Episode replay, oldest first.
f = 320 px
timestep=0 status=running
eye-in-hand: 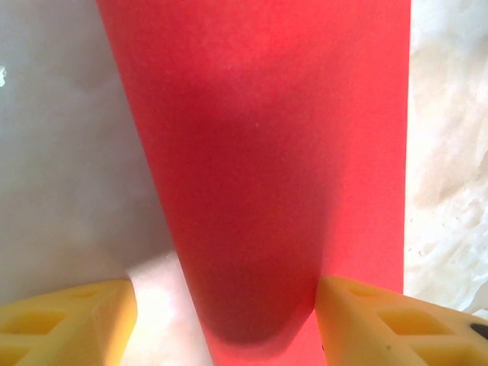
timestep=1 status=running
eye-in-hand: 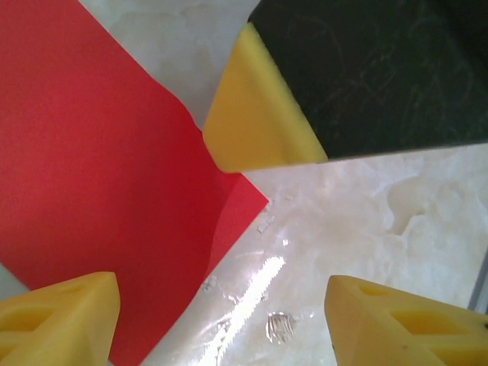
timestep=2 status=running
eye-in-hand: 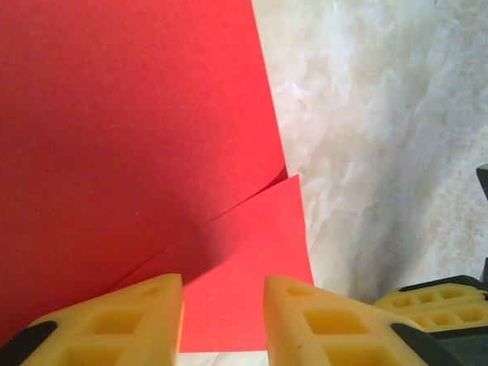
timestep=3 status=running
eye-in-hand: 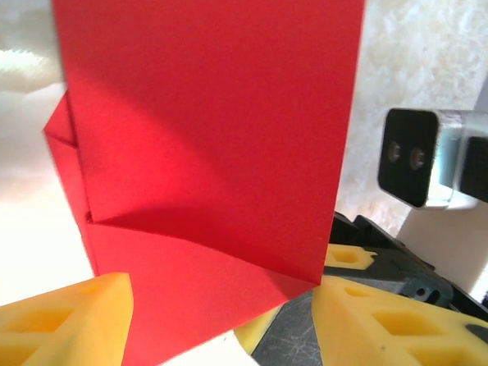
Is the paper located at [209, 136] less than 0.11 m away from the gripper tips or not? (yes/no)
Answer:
yes
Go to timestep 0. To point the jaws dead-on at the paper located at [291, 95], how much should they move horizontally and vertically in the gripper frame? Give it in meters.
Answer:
0.017 m to the right and 0.053 m up
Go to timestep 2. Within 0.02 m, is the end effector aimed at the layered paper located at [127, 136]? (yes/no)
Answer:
no
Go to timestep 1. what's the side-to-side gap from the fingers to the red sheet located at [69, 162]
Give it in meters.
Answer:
0.063 m to the left
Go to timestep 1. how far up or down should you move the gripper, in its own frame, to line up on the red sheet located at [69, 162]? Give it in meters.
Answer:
0.018 m up
